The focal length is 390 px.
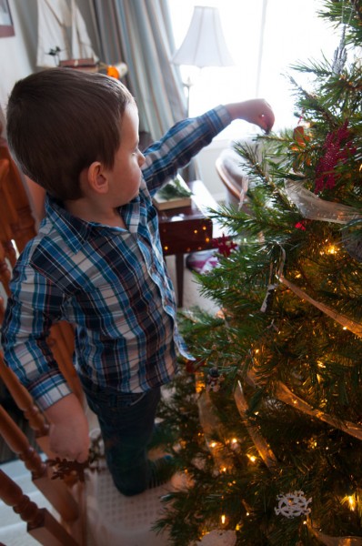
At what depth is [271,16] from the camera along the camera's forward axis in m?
2.69

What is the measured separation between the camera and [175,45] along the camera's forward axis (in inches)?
101

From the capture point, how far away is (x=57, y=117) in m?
0.58

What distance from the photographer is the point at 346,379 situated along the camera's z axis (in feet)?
1.61

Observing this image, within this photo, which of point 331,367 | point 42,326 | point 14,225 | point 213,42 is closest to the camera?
point 331,367

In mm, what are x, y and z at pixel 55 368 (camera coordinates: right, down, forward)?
(-221, 168, 695)

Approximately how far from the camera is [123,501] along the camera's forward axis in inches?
46.9

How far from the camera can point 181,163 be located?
925 mm

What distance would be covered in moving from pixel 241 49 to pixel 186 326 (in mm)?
2607

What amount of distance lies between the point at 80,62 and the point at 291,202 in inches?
69.9

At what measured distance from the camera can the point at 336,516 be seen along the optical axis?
2.07 feet

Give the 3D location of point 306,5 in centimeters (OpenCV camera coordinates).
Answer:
(83, -177, 261)

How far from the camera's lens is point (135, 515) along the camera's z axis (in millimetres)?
1163

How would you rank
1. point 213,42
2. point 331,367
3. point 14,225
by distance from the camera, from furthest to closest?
point 213,42 → point 14,225 → point 331,367

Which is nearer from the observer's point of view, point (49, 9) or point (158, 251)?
point (158, 251)

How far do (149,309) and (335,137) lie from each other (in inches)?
18.6

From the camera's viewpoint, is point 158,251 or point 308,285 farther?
point 158,251

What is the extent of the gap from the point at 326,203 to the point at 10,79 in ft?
5.67

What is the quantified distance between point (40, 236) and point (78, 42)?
6.18 ft

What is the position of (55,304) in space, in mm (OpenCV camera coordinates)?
(-221, 55, 691)

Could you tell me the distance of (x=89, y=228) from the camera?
2.30ft

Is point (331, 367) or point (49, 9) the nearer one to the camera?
point (331, 367)

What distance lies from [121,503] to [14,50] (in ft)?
6.66
